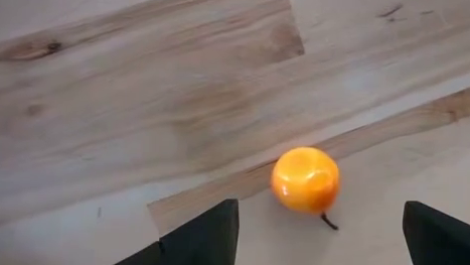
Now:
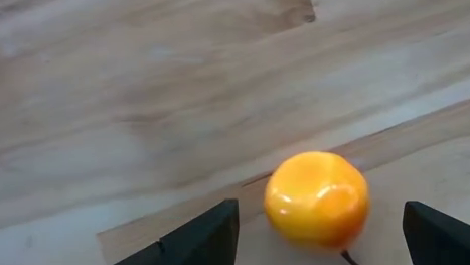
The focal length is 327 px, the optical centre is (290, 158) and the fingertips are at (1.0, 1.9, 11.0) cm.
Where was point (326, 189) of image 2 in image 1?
[312, 173]
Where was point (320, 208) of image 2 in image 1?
[308, 185]
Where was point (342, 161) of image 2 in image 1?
[322, 154]
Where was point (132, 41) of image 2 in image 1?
[173, 67]
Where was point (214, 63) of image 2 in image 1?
[232, 84]
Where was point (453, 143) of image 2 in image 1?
[397, 140]
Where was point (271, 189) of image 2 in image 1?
[275, 173]
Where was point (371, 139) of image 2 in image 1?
[342, 137]
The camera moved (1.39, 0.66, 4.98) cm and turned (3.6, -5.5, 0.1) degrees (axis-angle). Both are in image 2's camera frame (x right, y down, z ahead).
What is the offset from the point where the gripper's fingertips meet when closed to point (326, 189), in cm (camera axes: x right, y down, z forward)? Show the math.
In image 1: (312, 173)
Lens distortion: small
Corrected for the turn = (312, 173) rotated by (-3.6, 5.5, -0.1) degrees = (344, 194)
Disparity in x = 344 - 326 = 18 px
Pixels from centre = 344 - 290 = 54 px
Depth = (focal length · move right - pixels from centre · move ahead) / disparity = (327 · 1.39 - 54 · 4.98) / 18 = (454.53 - 268.92) / 18 = 185.61 / 18 = 10.3 cm
Right of the camera = (x - centre x) · depth / focal length = (326 - 290) · 10.3 / 327 = 1.1 cm
Down from the camera = (y - centre y) · depth / focal length = (189 - 158) · 10.3 / 327 = 1.0 cm
Offset = (right, down, depth) - fingertips = (1.1, 1.0, 10.3) - (1.0, 1.9, 11.0) = (0.1, -0.9, -0.7) cm
Between the fingers? maybe
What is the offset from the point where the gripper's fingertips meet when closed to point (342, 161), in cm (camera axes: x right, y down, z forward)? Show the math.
In image 1: (322, 154)
Lens distortion: small
Corrected for the turn = (322, 154) rotated by (-3.6, 5.5, -0.1) degrees = (354, 175)
Disparity in y = 175 - 161 = 14 px
Pixels from centre = 175 - 158 = 17 px
Depth = (focal length · move down - pixels from centre · move ahead) / disparity = (327 · 0.66 - 17 · 4.98) / 14 = (215.82 - 84.66) / 14 = 131.16 / 14 = 9.4 cm
Right of the camera = (x - centre x) · depth / focal length = (342 - 290) · 9.4 / 327 = 1.5 cm
Down from the camera = (y - centre y) · depth / focal length = (161 - 158) · 9.4 / 327 = 0.1 cm
Offset = (right, down, depth) - fingertips = (1.5, 0.1, 9.4) - (1.0, 1.9, 11.0) = (0.5, -1.8, -1.6) cm
Between the fingers? no
